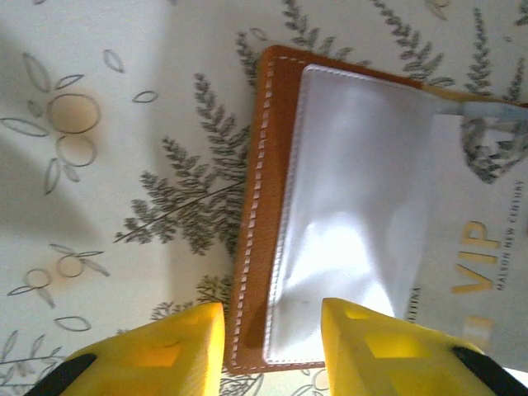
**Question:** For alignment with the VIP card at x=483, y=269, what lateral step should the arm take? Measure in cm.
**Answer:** Right: 7.4cm.

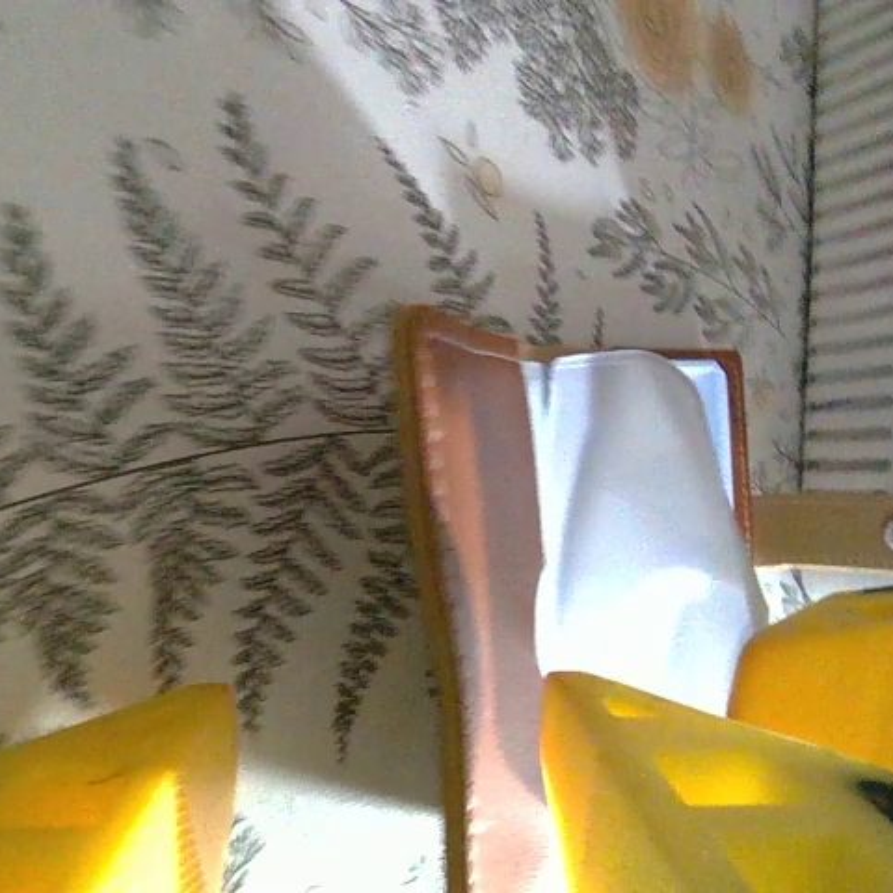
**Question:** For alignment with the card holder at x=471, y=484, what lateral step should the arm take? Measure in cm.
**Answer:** Right: 1.2cm.

